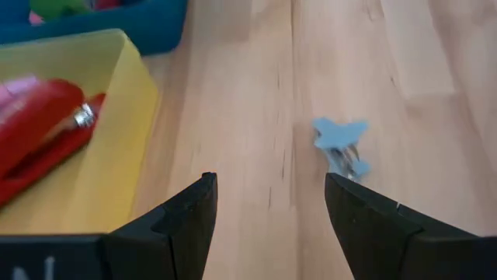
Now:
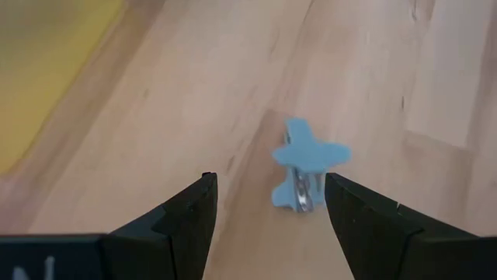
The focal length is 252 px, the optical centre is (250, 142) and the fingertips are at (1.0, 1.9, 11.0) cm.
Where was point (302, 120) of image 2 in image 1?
[322, 117]
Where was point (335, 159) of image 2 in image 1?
[359, 131]
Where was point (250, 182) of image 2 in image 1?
[303, 178]
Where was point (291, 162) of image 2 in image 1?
[329, 146]
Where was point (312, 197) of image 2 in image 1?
[356, 170]
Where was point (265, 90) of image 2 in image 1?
[285, 110]
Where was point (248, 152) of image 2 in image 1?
[292, 156]
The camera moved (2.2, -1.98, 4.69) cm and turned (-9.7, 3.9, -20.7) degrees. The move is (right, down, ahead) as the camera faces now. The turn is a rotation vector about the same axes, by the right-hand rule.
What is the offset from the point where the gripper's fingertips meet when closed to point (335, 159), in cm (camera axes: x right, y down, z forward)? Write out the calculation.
Same point in image 1: (359, 131)
Lens distortion: small
Without the rotation = (359, 131) rotated by (9.7, -3.9, 20.7) degrees = (345, 125)
Parallax in y = 125 − 159 = -34 px
Pixels from centre = 125 − 142 = -17 px
Depth = (focal length × move down − pixels from centre × move ahead) ÷ parallax = (252 × (-1.98) − (-17) × 4.69) ÷ (-34) = (-498.96 − (-79.73)) ÷ (-34) = -419.23 ÷ (-34) = 12.3 cm
Right of the camera = (x − centre x) × depth ÷ focal length = (335 − 250) × 12.3 ÷ 252 = 4.1 cm
Down from the camera = (y − centre y) × depth ÷ focal length = (159 − 142) × 12.3 ÷ 252 = 0.8 cm
Offset = (right, down, depth) − fingertips = (4.1, 0.8, 12.3) − (1.0, 1.9, 11.0) = (3.1, -1.1, 1.3) cm
Between the fingers? no
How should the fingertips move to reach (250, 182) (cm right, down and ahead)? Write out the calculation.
Same point in image 1: (303, 178)
Lens distortion: small
Without the rotation = (303, 178) rotated by (9.7, -3.9, 20.7) degrees = (277, 149)
Parallax in y = 149 − 182 = -33 px
Pixels from centre = 149 − 142 = 7 px
Depth = (focal length × move down − pixels from centre × move ahead) ÷ parallax = (252 × (-1.98) − 7 × 4.69) ÷ (-33) = (-498.96 − 32.83) ÷ (-33) = -531.79 ÷ (-33) = 16.1 cm
Right of the camera = (x − centre x) × depth ÷ focal length = (250 − 250) × 16.1 ÷ 252 = 0.0 cm
Down from the camera = (y − centre y) × depth ÷ focal length = (182 − 142) × 16.1 ÷ 252 = 2.6 cm
Offset = (right, down, depth) − fingertips = (0.0, 2.6, 16.1) − (1.0, 1.9, 11.0) = (-1.0, 0.7, 5.1) cm
Between the fingers? no
